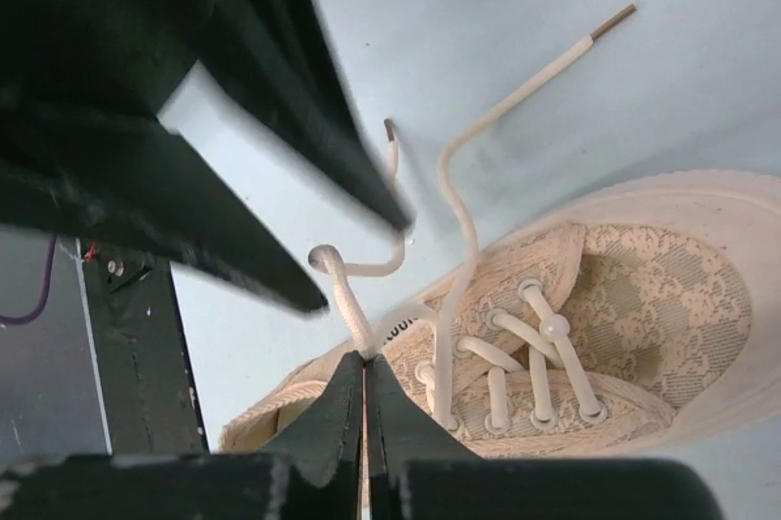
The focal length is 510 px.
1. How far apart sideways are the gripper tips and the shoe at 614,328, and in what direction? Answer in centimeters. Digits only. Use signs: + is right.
9
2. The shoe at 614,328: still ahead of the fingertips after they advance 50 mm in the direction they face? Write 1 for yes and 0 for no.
0
